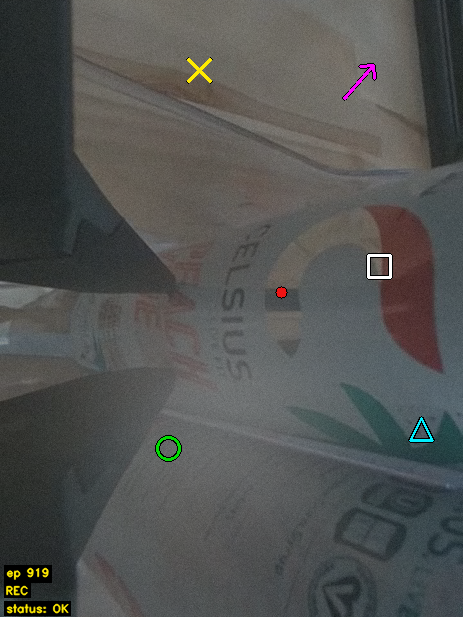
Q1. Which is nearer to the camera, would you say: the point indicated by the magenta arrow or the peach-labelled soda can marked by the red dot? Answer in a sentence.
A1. Looking at the point indicated by the magenta arrow and the peach-labelled soda can marked by the red dot, the camera sits closer to the peach-labelled soda can marked by the red dot.

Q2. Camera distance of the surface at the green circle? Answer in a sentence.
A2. Measured from the camera, the surface at the green circle is 4.5 inches away.

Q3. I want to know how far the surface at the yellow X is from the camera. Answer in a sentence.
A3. In camera coordinates, the surface at the yellow X has a depth of 8.7 inches.

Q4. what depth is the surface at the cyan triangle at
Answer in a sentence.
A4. From where the picture was taken, the surface at the cyan triangle is about 2.5 inches away.

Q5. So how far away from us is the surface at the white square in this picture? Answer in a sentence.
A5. The estimated depth of the surface at the white square from the camera is 2.5 inches.

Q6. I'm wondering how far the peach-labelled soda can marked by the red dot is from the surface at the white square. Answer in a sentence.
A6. The surface at the white square and the peach-labelled soda can marked by the red dot are 0.8 inches apart.

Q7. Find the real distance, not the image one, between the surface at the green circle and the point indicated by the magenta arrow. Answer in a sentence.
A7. The direct distance between the surface at the green circle and the point indicated by the magenta arrow works out to 13.5 inches.

